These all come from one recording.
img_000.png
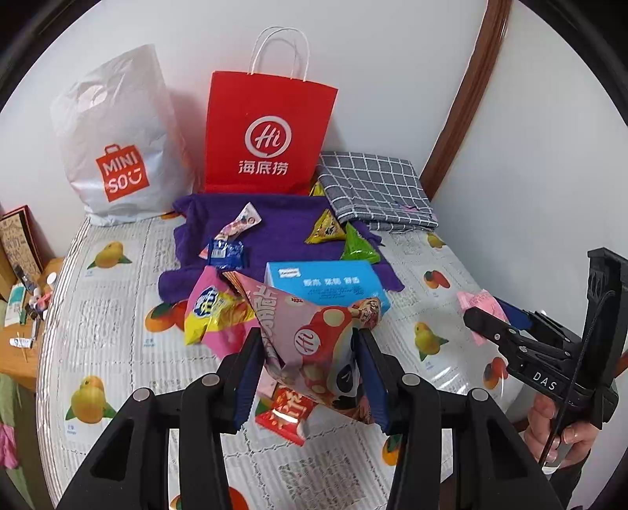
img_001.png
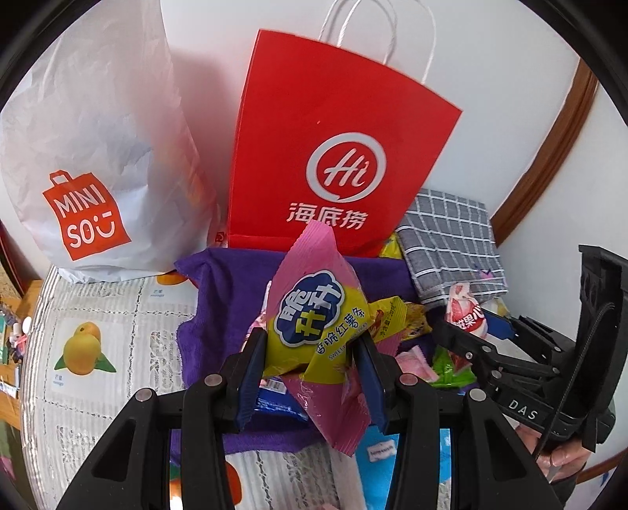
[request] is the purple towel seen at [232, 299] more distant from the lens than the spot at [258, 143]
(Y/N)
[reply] Y
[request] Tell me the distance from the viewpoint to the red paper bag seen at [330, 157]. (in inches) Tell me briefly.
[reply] 8in, roughly.
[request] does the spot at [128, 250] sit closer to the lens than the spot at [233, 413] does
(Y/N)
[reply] N
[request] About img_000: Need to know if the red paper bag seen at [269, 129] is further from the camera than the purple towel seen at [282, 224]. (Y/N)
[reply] N
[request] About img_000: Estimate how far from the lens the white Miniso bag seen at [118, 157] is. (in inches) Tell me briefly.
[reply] About 10in from the camera.
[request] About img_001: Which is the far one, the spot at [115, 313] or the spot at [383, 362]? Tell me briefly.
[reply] The spot at [115, 313] is further away.
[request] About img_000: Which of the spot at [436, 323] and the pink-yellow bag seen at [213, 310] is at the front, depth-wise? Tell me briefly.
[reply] That would be the pink-yellow bag seen at [213, 310].
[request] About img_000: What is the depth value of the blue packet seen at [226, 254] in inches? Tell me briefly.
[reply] 13in.
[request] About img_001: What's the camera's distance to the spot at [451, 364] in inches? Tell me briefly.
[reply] Somewhere near 9in.
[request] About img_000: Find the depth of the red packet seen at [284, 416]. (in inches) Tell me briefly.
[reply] That's 8in.
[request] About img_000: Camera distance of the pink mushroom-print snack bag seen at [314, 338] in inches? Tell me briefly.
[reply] It's 4in away.
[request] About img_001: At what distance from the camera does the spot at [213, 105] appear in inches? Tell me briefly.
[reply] It's roughly 9in from the lens.
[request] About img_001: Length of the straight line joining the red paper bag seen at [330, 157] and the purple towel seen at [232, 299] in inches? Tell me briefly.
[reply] Roughly 7in in a straight line.
